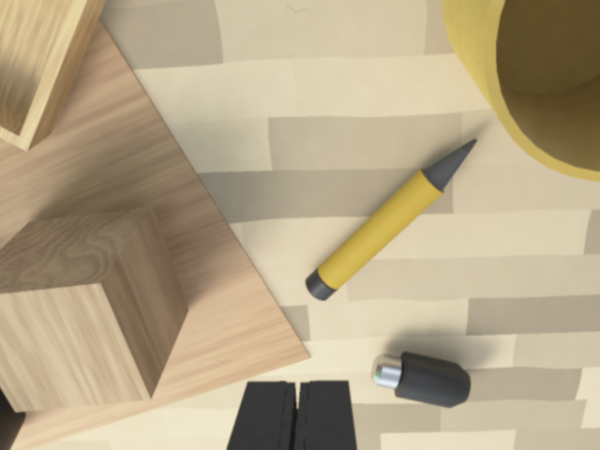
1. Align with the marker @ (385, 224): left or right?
The marker @ (385, 224)? right.
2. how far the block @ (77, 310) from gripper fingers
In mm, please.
Close to 121 mm.
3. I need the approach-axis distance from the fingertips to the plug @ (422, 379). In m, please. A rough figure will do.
Something like 0.11 m.
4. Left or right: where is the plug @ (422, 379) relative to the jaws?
The plug @ (422, 379)? right.
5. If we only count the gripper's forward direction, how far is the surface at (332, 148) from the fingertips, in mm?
133 mm ahead.
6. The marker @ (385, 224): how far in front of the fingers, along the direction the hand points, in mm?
120 mm.
